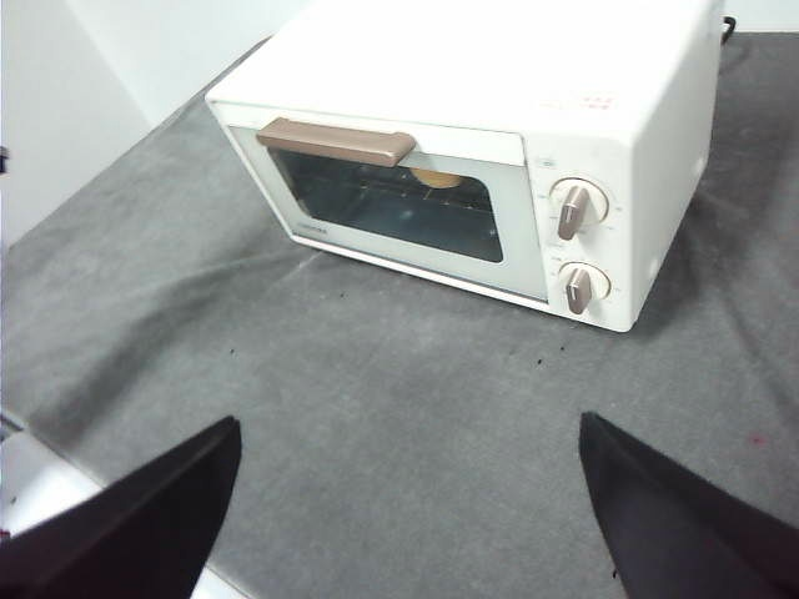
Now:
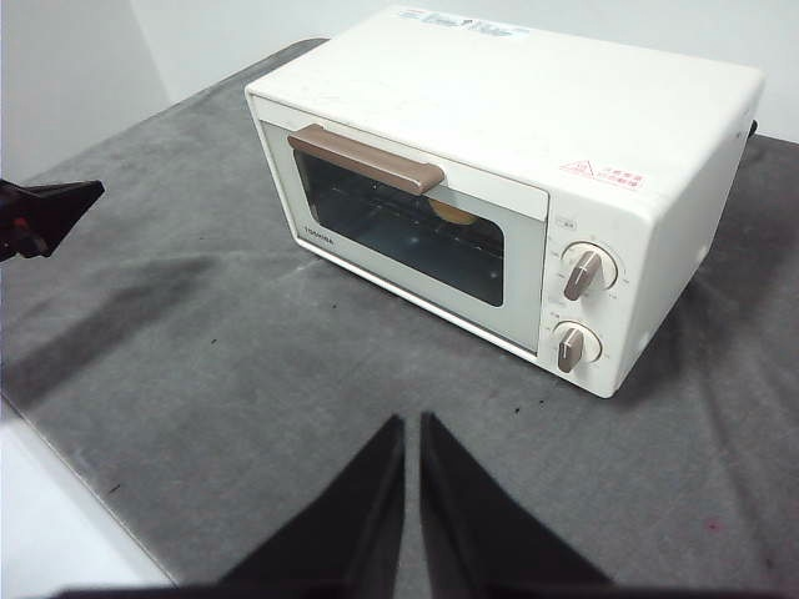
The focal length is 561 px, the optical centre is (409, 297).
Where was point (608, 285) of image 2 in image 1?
[602, 216]
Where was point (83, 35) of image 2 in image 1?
[54, 80]
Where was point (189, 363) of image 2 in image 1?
[212, 377]
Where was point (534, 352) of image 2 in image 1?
[545, 300]
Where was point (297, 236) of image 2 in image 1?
[292, 233]
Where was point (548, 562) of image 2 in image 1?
on the gripper
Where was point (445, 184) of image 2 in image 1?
[417, 149]
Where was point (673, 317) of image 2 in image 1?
[683, 237]
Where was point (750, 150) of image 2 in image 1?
[733, 49]
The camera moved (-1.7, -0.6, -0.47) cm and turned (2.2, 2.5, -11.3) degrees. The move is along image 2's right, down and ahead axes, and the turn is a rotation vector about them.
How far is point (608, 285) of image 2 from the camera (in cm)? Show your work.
In image 1: (602, 216)
Lens distortion: small
Corrected for the turn = (602, 216) rotated by (-2.2, -2.5, 11.3) degrees = (584, 275)
Shift in x = 584 - 608 = -24 px
Pixels from centre = 584 - 409 = 175 px
Depth = (focal length × move right - pixels from centre × move ahead) / shift = (561 × (-1.7) - 175 × (-0.47)) / (-24) = (-953.7 - (-82.25)) / (-24) = -871.45 / (-24) = 36.3 cm
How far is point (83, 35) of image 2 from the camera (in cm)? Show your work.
In image 1: (54, 80)
Lens distortion: small
Corrected for the turn = (54, 80) rotated by (-2.2, -2.5, 11.3) degrees = (74, 31)
Shift in x = 74 - 83 = -9 px, too small to triangulate
Estimated depth ≈ 127.0 cm
